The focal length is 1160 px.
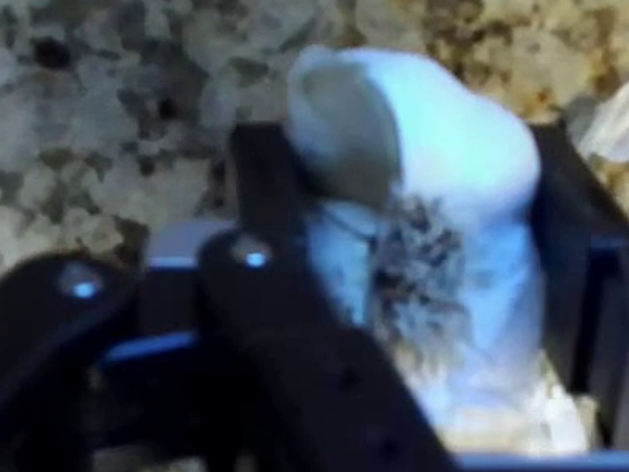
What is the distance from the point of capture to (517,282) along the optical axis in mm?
158

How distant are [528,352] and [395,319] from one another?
19 millimetres

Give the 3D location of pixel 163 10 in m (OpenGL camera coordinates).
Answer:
(-0.025, 0.037, -0.189)

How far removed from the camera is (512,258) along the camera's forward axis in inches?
6.18

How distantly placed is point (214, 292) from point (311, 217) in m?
0.04

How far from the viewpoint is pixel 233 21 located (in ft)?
0.62

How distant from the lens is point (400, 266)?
0.15 m

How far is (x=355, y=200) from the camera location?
0.516ft

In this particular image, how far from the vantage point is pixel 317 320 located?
10.9cm

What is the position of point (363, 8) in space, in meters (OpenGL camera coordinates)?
(0.008, 0.037, -0.189)

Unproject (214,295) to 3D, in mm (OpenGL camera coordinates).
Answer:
(-10, -6, -120)

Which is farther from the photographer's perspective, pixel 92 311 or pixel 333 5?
pixel 333 5

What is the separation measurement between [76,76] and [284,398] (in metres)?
0.11

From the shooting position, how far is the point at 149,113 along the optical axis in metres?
0.20

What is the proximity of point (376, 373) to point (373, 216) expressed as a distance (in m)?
0.06

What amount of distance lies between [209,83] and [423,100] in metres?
0.05

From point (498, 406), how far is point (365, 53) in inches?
2.00

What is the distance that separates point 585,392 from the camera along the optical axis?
0.15 meters

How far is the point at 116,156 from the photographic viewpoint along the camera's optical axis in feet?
0.66
